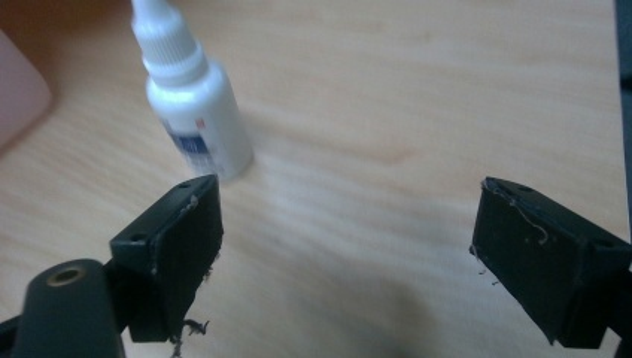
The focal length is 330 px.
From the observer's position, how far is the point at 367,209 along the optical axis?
0.476 ft

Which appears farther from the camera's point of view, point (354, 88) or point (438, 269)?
point (354, 88)

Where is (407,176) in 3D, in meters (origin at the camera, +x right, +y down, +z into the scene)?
(0.044, -0.001, 0.154)

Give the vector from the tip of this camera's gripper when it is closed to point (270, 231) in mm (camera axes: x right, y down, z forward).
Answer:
(-28, 17, 29)

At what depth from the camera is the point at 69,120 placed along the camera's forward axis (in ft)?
0.608

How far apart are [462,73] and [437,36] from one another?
39 millimetres

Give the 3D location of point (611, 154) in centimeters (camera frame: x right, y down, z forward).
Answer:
(14.4, -1.2, 15.6)

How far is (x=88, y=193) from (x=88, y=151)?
0.028 m

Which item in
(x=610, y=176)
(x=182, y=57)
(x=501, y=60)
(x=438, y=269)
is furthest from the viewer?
(x=501, y=60)

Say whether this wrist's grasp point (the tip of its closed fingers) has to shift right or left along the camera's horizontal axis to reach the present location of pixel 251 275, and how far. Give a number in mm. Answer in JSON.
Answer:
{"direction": "left", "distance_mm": 35}

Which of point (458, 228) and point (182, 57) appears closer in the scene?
point (182, 57)

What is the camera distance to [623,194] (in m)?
0.144

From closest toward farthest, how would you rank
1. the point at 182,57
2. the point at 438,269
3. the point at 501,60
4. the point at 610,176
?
the point at 182,57, the point at 438,269, the point at 610,176, the point at 501,60

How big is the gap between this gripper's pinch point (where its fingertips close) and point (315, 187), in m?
0.041

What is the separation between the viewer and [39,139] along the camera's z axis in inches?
6.99

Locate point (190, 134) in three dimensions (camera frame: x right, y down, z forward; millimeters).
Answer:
(-49, -17, 126)

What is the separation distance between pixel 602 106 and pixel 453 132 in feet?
0.277

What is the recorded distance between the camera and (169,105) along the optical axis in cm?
11.5

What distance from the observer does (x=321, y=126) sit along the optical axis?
0.174m

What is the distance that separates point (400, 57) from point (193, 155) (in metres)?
0.141

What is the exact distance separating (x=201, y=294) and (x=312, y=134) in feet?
0.301

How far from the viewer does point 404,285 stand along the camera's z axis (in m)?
0.126

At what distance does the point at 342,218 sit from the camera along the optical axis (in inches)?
5.63

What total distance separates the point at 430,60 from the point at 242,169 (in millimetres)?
134

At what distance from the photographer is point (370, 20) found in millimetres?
227

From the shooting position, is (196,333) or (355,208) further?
(355,208)

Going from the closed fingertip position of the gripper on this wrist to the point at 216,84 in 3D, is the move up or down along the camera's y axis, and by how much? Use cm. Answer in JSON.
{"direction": "up", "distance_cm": 4.1}
